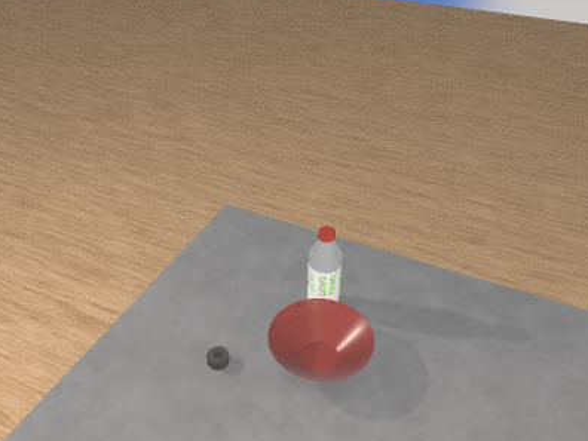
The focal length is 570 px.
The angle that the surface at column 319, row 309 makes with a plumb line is 46°.
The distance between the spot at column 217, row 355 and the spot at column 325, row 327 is 19.7 cm.
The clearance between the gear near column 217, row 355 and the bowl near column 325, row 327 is 7.4 cm.
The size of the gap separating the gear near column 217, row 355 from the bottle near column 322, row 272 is 18.3 cm.
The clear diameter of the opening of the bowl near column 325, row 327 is 17.6 cm.
